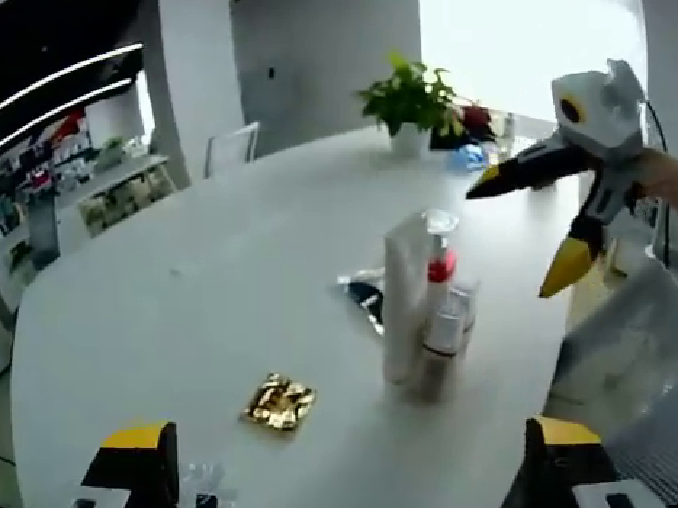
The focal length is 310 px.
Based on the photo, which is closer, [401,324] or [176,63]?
[401,324]

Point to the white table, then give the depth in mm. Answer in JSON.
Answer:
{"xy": [179, 314], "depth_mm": 422}

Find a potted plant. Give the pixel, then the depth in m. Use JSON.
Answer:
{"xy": [414, 99], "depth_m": 0.921}

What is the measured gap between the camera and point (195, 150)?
2.359 meters

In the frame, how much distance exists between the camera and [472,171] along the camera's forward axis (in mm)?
888

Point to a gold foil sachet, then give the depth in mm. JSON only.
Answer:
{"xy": [279, 401], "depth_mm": 286}

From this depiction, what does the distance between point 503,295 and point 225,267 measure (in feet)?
1.488

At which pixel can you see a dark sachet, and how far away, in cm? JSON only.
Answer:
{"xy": [359, 292], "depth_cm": 42.0}

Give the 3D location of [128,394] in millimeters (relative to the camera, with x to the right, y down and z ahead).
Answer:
(-271, 169, 294)

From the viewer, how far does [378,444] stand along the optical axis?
0.780 ft

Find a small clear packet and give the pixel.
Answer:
(205, 489)

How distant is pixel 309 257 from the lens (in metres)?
0.517

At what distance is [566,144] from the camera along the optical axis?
0.209 metres

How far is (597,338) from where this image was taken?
25.5cm

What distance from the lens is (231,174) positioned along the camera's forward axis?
1.070 meters

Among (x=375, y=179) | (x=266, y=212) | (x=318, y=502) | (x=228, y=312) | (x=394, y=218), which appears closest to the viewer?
(x=318, y=502)

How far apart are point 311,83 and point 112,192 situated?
8.826 feet

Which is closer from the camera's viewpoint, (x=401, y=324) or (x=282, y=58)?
(x=401, y=324)

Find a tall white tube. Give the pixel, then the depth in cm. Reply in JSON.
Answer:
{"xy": [404, 299], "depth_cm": 20.5}

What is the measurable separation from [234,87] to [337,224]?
2.522 meters

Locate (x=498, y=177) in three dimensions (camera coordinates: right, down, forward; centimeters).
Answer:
(15.5, -7.9, 26.6)

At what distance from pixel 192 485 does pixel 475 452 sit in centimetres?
26.9

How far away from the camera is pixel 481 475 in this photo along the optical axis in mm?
195
